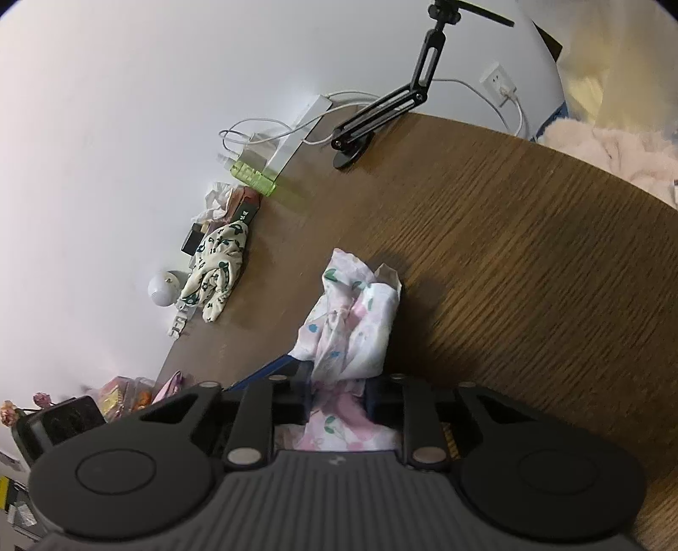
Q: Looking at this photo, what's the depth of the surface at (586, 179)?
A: 108 mm
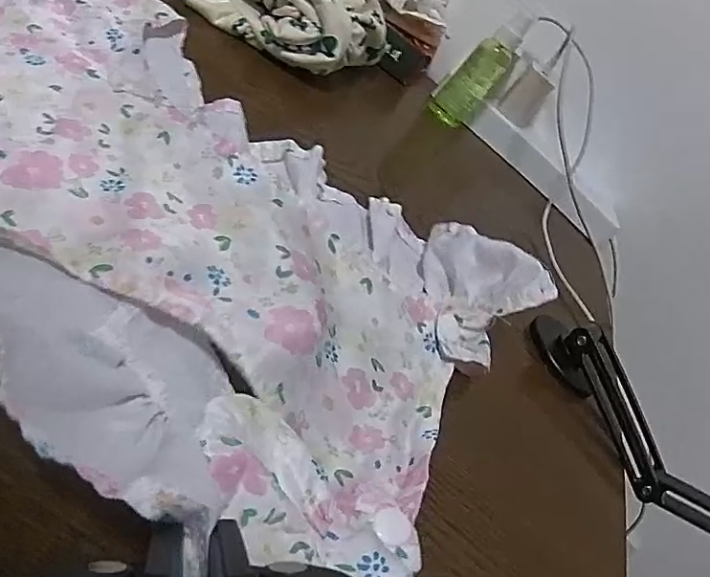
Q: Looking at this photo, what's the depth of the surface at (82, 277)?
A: 225 mm
